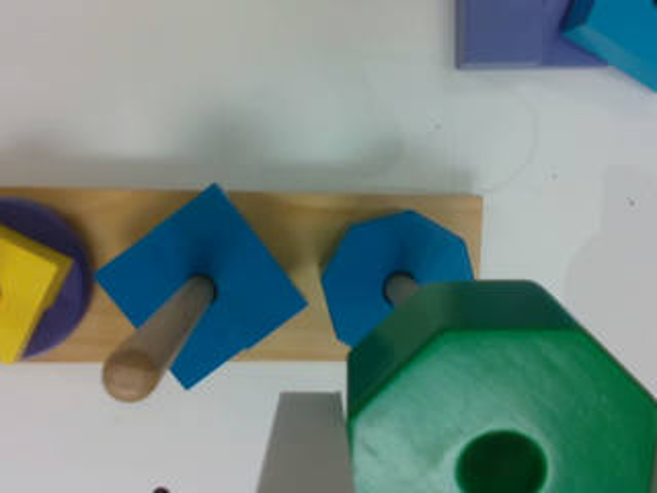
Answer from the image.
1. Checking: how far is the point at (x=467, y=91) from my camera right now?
0.334 m
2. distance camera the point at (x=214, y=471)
0.345 m
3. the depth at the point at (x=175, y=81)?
0.325 m
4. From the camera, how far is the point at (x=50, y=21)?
0.319 m
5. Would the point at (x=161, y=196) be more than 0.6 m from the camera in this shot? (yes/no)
no
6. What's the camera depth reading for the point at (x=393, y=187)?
0.337 m
